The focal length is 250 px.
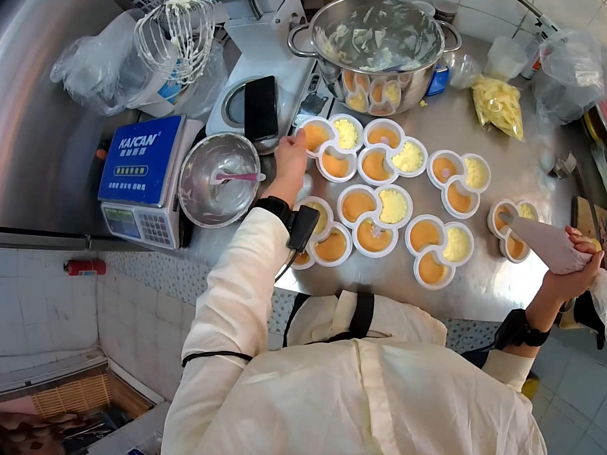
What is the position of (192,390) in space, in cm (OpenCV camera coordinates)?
(-10.6, 15.2, 18.4)

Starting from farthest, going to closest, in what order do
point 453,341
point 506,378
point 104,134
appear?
point 453,341 → point 104,134 → point 506,378

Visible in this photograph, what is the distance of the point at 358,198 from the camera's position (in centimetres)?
51.7

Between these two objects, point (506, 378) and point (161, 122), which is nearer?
point (506, 378)

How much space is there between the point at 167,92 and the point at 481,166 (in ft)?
2.674

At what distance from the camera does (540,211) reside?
404mm

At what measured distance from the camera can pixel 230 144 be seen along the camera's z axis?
0.545 meters

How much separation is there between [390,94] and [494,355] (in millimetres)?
521

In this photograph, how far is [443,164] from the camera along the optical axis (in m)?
0.464

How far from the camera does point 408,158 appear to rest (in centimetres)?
46.0

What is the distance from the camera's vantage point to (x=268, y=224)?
345mm

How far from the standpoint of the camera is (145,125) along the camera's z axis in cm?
53.2

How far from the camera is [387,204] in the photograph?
0.470m

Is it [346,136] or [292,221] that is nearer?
[292,221]

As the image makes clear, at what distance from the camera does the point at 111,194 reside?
0.546 metres

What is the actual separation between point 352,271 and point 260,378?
0.336m

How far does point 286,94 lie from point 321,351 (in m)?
0.516

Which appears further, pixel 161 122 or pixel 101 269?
pixel 101 269

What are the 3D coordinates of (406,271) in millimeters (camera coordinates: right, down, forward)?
(210, 91, 482)

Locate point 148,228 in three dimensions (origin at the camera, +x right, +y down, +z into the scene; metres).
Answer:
(-0.390, 0.003, 0.552)

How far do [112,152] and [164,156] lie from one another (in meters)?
0.262

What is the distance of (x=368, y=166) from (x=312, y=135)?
0.129 m

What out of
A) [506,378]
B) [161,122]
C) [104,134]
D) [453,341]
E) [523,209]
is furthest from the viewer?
[453,341]
